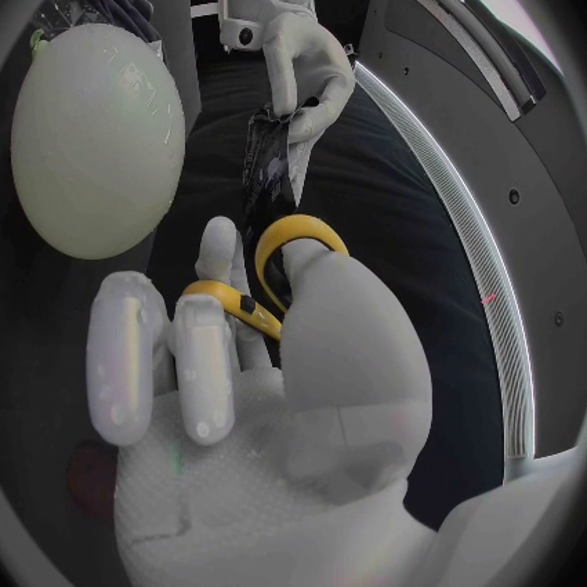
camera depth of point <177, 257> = 0.6 m
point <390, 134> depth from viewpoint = 1.3 m
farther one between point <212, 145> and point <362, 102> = point <362, 102>
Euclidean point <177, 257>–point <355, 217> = 0.8 m
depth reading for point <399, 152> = 1.2 m
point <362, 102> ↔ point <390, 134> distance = 0.5 m
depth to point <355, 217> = 0.9 m
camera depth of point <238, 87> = 1.2 m
